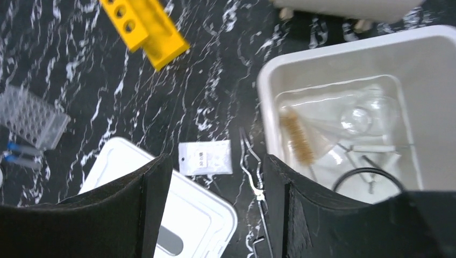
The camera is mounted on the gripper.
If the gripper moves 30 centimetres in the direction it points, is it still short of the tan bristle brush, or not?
no
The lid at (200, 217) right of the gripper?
no
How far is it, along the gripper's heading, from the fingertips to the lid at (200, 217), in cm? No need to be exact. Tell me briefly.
6 centimetres from the fingertips.
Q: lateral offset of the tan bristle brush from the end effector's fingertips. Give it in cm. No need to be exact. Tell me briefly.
Just about 11 centimetres right.
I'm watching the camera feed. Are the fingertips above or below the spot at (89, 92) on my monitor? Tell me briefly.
The fingertips appear below the spot at (89, 92) in the frame.
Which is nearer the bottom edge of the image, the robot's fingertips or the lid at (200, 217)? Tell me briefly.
The lid at (200, 217) is nearer the bottom of the image than the robot's fingertips.
